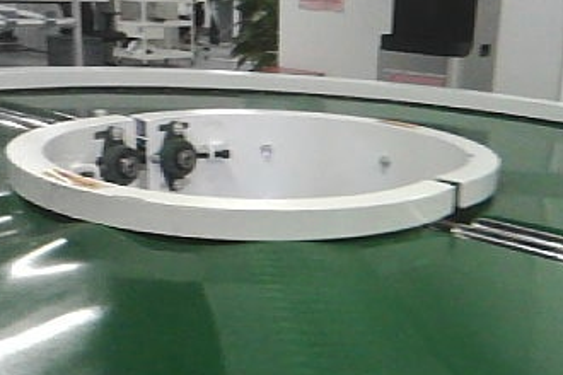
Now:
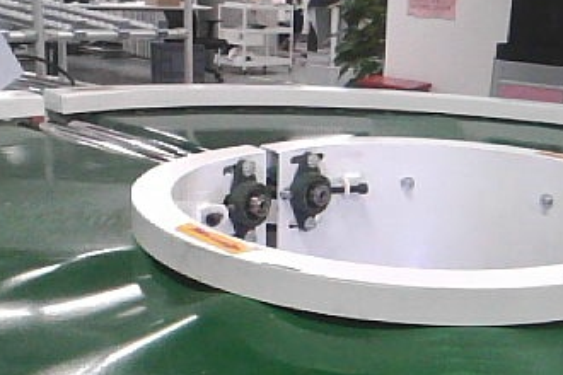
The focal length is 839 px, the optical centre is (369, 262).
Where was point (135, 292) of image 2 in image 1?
[7, 221]
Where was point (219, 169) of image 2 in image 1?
[90, 134]
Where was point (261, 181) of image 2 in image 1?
[131, 145]
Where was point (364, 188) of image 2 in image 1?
[227, 153]
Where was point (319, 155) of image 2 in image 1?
[184, 125]
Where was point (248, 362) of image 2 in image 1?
[98, 266]
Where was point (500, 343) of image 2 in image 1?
[303, 252]
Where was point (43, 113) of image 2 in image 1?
out of view
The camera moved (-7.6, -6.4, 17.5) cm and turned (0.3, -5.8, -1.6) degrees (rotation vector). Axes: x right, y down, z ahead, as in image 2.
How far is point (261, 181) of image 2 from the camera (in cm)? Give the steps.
In image 1: (131, 145)
Lens distortion: small
Without the rotation = (131, 145) rotated by (-0.3, 5.8, 1.6) degrees = (224, 147)
Disparity in x = 224 - 261 = -37 px
Pixels from centre = 224 - 369 = -145 px
Depth = (focal length * move right - pixels from centre * move ahead) / disparity = (839 * (-7.6) - (-145) * 17.5) / (-37) = (-6376.4 - (-2537.5)) / (-37) = -3838.9 / (-37) = 103.8 cm
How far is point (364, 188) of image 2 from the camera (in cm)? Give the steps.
In image 1: (227, 153)
Lens distortion: small
Without the rotation = (227, 153) rotated by (-0.3, 5.8, 1.6) degrees = (316, 156)
Disparity in x = 316 - 364 = -48 px
Pixels from centre = 316 - 369 = -53 px
Depth = (focal length * move right - pixels from centre * move ahead) / disparity = (839 * (-7.6) - (-53) * 17.5) / (-48) = (-6376.4 - (-927.5)) / (-48) = -5448.9 / (-48) = 113.5 cm
